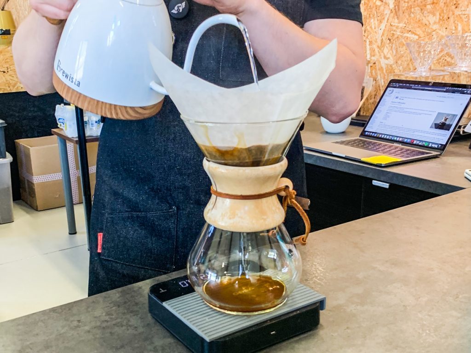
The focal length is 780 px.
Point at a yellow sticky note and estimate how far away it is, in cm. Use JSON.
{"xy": [380, 159], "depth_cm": 170.7}
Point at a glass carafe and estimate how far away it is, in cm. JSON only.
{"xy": [244, 242], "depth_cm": 101.1}
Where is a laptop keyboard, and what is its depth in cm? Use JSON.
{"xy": [382, 148], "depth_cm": 181.6}
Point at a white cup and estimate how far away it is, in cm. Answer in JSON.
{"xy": [335, 126], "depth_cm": 199.1}
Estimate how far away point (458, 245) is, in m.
1.219
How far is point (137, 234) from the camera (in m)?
1.269
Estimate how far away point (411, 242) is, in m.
1.227
